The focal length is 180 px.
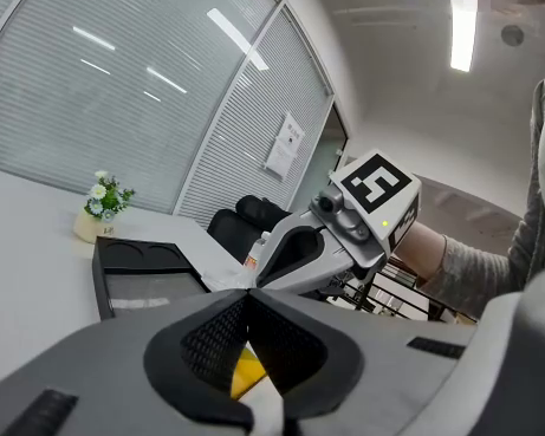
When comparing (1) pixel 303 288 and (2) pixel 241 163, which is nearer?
(1) pixel 303 288

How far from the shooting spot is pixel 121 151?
1.896 feet

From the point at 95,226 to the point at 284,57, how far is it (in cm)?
150.0

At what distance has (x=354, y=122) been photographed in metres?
2.314

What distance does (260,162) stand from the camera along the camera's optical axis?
4.189 feet

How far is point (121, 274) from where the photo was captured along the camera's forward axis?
252 mm

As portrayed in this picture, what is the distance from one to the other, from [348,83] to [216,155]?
2036mm

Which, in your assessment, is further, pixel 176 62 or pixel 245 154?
pixel 245 154

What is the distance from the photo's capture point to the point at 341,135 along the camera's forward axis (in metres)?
2.426

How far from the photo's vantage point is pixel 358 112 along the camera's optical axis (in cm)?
236.6

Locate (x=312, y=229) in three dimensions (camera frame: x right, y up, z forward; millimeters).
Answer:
(46, -14, 204)

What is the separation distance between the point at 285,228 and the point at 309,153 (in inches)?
66.89

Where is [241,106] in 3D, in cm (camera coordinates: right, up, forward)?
(-17.4, 67.8, 95.1)

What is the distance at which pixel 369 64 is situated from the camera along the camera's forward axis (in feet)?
6.673

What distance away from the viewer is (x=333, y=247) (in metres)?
0.185

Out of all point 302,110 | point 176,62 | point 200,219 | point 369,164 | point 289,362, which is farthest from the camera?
point 302,110

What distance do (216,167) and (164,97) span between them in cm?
48.6

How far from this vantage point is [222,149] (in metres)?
0.985

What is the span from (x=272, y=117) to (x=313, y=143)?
708 millimetres

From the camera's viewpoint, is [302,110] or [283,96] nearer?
[283,96]

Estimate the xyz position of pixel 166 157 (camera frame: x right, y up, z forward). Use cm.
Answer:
(-52.2, 29.4, 75.1)

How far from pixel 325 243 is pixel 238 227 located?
0.804 m

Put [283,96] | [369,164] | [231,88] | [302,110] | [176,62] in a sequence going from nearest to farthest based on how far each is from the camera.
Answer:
[369,164] → [176,62] → [231,88] → [283,96] → [302,110]
